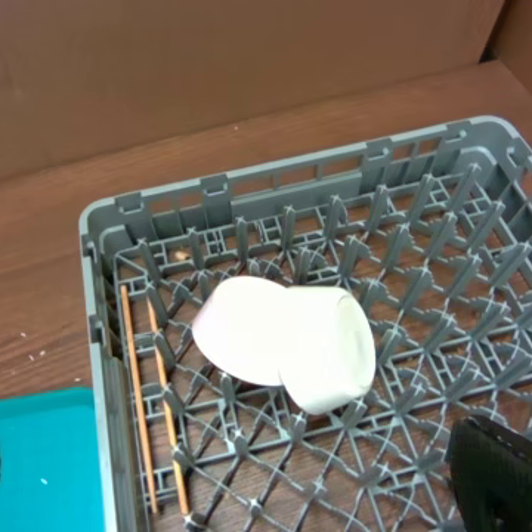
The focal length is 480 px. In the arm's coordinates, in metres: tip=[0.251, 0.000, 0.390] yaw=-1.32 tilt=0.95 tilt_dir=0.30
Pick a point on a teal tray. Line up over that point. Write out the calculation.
Teal tray: at (48, 495)
Spot straight below the gripper: (253, 517)
Gap right in the image ~ -0.198 m
Gap up in the image ~ 0.017 m
Image right, in the arm's axes = (cos(yaw), sin(yaw)) = (cos(-1.32), sin(-1.32)) = (0.248, -0.969)
Image up, in the arm's axes = (-sin(yaw), cos(yaw)) = (0.969, 0.248)
Move = gap right * image right + gap up * image up = -0.198 * (0.248, -0.969) + 0.017 * (0.969, 0.248) = (-0.033, 0.196) m
Target = tip + move = (0.251, 0.000) + (-0.033, 0.196) = (0.218, 0.196) m
Length of the move = sqrt((-0.033)**2 + 0.196**2) = 0.199 m
Lined up before the move (within 0.02 m)? 0.199 >= 0.02, so no
